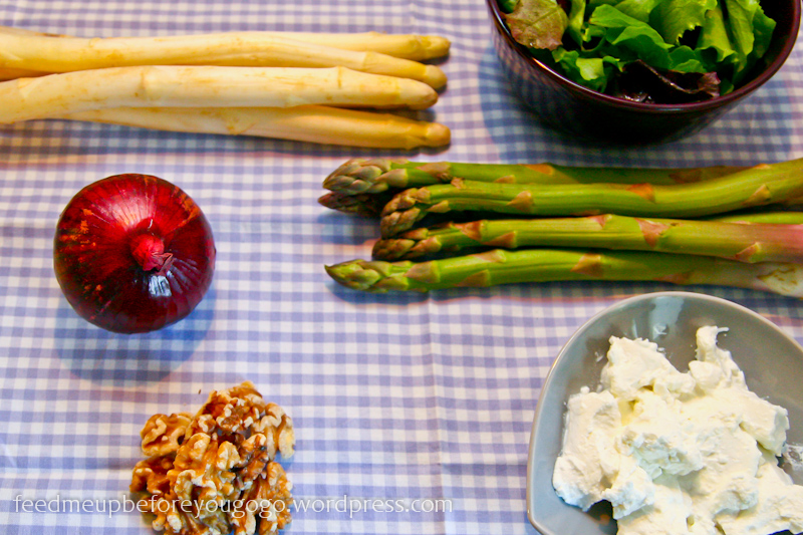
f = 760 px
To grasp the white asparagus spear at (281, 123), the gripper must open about 1.5 cm.
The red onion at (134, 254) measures 6.6 cm across.
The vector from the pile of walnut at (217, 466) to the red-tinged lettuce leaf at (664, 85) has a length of 24.5 cm.
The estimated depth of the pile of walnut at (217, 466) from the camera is 30.8 cm.
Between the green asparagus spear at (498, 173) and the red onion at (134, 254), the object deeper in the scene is the green asparagus spear.
